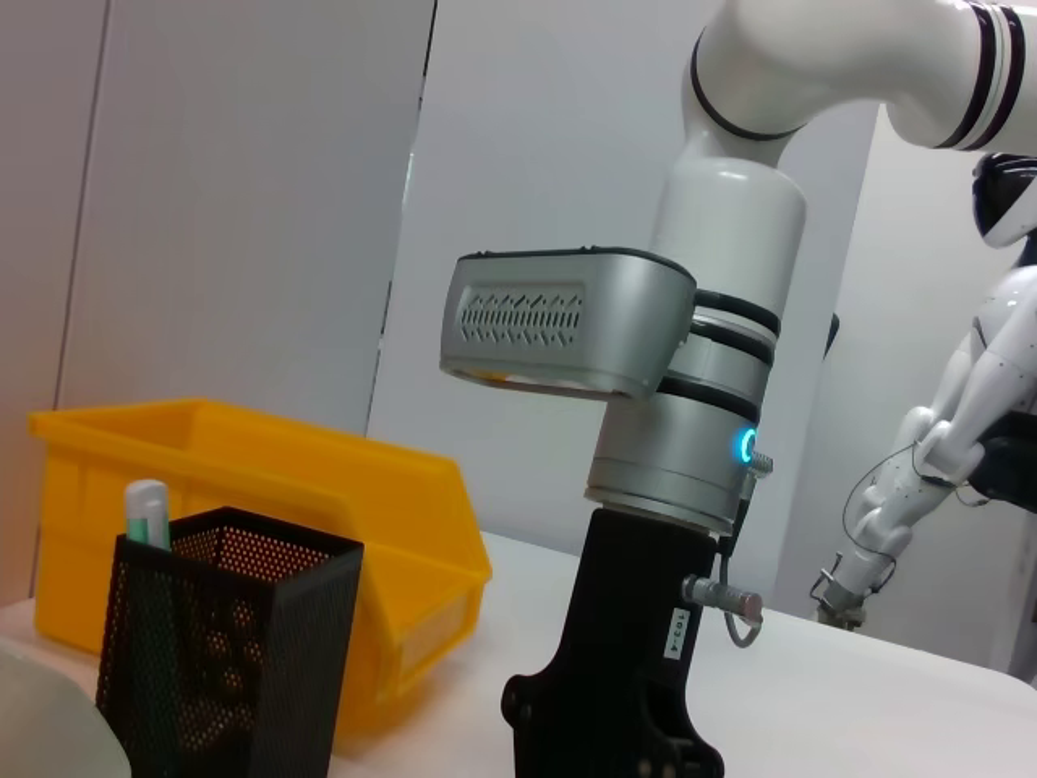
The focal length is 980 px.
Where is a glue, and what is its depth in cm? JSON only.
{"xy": [148, 512], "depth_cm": 38.2}
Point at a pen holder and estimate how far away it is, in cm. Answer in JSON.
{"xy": [229, 650], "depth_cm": 36.3}
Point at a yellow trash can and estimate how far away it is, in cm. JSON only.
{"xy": [326, 504], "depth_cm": 45.1}
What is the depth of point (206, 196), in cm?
65.1
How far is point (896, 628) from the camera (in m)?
2.453
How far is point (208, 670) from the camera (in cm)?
36.6
